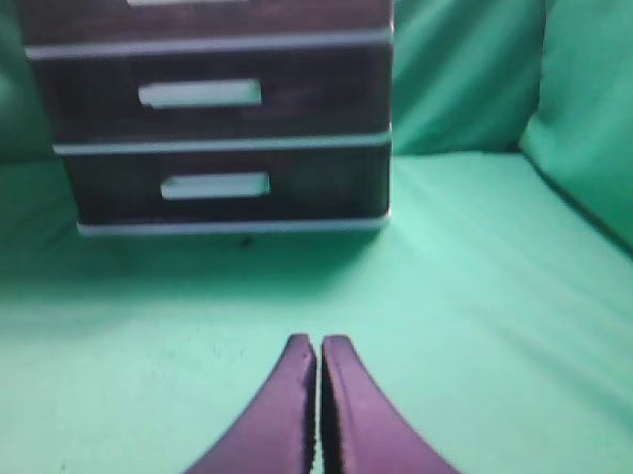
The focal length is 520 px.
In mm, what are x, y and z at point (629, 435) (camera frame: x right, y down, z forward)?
(167, 106, 288)

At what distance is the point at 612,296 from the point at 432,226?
167 millimetres

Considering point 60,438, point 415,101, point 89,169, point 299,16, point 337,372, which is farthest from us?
point 415,101

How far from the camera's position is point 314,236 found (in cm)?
51.9

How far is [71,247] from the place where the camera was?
0.55 meters

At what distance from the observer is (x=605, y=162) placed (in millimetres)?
466

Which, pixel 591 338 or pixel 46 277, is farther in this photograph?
pixel 46 277

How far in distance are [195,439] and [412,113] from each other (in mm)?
470

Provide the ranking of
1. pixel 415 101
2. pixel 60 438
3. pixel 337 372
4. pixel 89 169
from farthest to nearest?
pixel 415 101
pixel 89 169
pixel 60 438
pixel 337 372

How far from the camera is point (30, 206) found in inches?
25.88

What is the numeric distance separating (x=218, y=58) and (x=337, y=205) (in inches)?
6.84

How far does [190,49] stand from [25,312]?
0.26 m

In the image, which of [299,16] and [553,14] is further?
[553,14]

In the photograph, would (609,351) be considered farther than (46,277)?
No

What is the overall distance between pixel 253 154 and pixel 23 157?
0.47 metres

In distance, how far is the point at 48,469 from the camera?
30.7 centimetres

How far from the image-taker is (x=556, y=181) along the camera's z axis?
1.807 feet

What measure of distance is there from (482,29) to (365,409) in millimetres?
597

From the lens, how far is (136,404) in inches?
13.60

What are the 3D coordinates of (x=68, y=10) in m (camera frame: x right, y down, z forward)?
(-0.210, -0.192, 0.443)

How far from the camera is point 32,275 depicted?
1.662 ft

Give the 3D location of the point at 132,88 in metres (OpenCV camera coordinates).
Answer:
(-0.166, -0.135, 0.474)

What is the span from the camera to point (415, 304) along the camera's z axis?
0.41 m
